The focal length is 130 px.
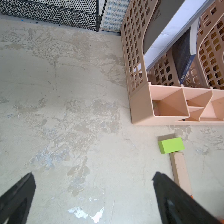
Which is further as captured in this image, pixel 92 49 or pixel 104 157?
pixel 92 49

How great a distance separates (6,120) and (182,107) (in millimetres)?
378

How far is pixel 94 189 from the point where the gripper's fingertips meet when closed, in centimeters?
19.8

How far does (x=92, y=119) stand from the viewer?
0.992 ft

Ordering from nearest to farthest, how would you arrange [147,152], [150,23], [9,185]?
[9,185], [150,23], [147,152]

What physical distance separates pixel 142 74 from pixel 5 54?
335mm

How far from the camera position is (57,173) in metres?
0.249

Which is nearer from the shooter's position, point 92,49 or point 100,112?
point 100,112

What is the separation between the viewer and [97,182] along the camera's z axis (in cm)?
26.8

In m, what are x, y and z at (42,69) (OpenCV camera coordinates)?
(-0.176, -0.102, 0.299)

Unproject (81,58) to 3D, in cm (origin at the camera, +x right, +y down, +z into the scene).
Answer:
(-8.7, -14.1, 34.0)

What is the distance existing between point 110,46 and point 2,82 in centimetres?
30.0

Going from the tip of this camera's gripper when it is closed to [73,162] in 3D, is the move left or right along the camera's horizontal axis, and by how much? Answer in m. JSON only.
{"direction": "left", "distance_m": 0.074}

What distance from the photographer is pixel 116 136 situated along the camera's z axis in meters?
0.309

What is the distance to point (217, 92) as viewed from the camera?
32.3 cm

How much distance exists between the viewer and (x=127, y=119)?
330mm

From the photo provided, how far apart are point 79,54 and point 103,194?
1.082 feet

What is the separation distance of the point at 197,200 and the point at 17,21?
632 mm

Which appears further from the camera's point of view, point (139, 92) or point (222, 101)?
point (222, 101)

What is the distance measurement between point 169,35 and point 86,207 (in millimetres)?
354

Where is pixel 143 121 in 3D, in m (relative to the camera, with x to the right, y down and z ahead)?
(0.069, 0.021, 0.296)

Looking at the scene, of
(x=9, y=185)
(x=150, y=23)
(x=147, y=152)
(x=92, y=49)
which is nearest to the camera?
(x=9, y=185)

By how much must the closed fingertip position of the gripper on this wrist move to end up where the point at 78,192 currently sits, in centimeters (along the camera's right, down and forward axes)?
(-5.9, 10.5, 15.6)

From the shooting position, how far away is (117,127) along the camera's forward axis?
31.6 cm

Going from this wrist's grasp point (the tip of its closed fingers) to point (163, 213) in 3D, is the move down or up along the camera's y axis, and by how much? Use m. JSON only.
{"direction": "down", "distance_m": 0.018}

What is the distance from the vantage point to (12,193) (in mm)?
67

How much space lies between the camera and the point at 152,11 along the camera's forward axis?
0.255 meters
